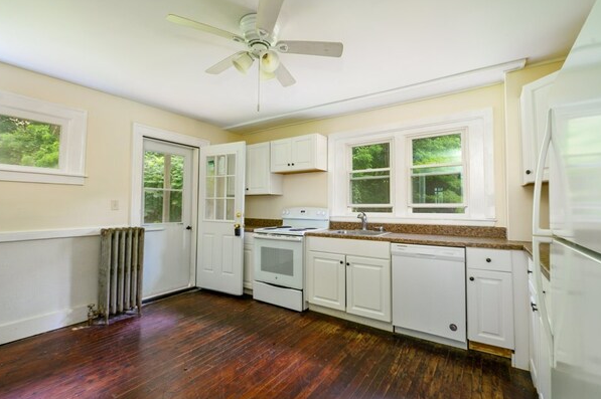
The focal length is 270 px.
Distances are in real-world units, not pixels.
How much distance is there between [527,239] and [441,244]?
763 mm

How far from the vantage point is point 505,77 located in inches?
94.3

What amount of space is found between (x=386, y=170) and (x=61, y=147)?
137 inches

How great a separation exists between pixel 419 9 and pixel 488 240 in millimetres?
1924

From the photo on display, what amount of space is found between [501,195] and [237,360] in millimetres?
2811

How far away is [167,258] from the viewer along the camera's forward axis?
12.1ft

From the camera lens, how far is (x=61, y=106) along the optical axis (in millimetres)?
2747

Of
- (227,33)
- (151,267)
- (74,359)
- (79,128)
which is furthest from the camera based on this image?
(151,267)

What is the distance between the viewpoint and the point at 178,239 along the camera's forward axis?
12.5 feet

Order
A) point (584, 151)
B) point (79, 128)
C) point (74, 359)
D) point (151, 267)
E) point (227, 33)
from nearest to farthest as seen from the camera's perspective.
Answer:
1. point (584, 151)
2. point (227, 33)
3. point (74, 359)
4. point (79, 128)
5. point (151, 267)

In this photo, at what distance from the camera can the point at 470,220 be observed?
8.82ft

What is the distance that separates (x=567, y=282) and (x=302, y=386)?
5.45ft

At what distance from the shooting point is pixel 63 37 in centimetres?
209

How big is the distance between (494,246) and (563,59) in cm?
163

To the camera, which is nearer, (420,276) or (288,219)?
(420,276)

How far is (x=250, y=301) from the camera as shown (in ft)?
11.3

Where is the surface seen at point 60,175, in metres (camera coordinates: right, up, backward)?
(-2.35, 0.24, -2.71)

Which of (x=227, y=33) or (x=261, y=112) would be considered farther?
(x=261, y=112)

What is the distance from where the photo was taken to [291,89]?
2.94 metres

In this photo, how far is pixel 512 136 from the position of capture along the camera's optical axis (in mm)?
2326

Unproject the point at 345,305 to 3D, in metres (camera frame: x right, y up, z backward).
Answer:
(0.48, -1.11, -2.79)

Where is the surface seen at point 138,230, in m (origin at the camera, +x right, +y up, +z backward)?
(-1.83, -0.35, -3.09)

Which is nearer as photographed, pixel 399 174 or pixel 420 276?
pixel 420 276
